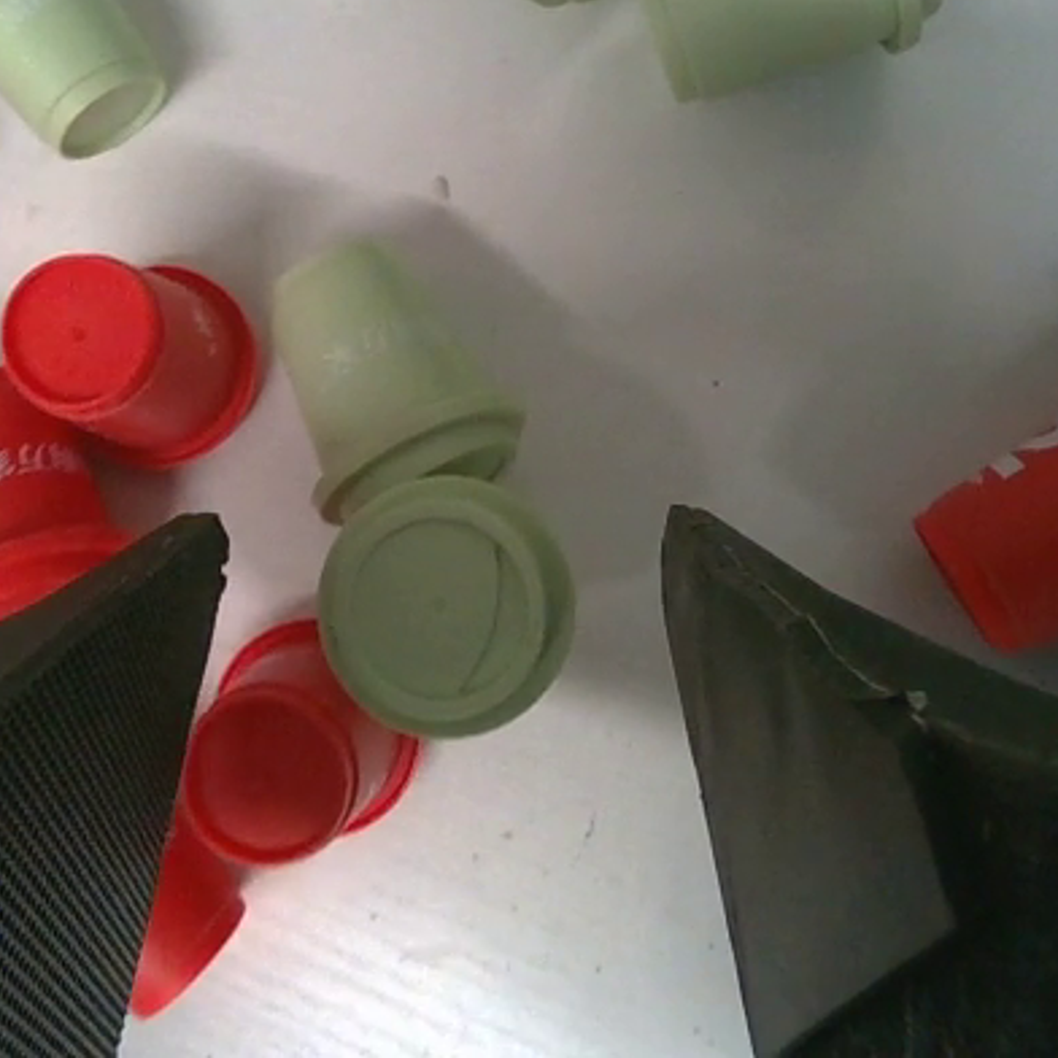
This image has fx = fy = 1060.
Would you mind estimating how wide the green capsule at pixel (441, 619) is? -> 0.036 metres
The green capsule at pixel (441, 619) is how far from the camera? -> 0.145 metres
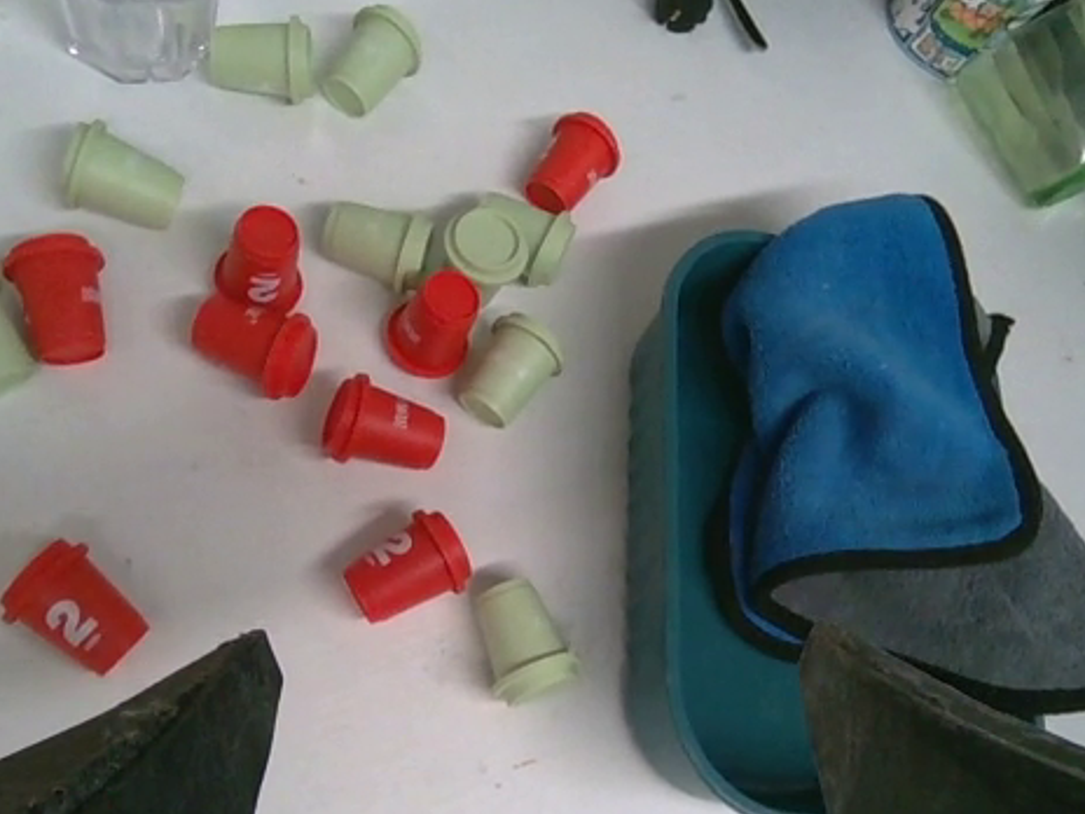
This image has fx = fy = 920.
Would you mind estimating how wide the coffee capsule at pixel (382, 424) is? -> 0.029 metres
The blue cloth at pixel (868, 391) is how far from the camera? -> 0.370 metres
